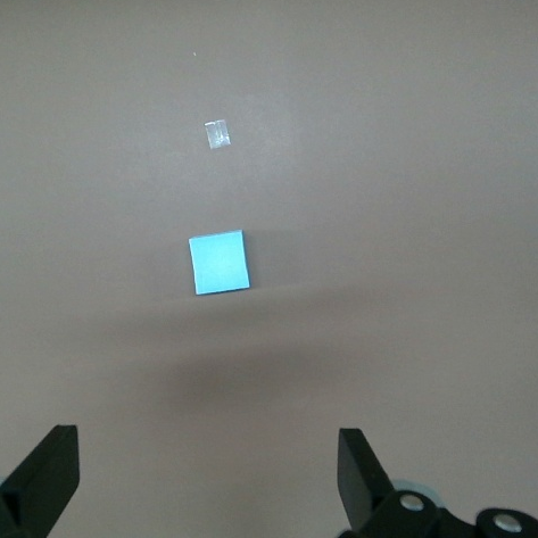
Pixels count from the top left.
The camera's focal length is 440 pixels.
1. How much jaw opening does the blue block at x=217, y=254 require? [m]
0.057 meters
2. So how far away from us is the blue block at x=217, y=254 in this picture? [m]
0.484 meters
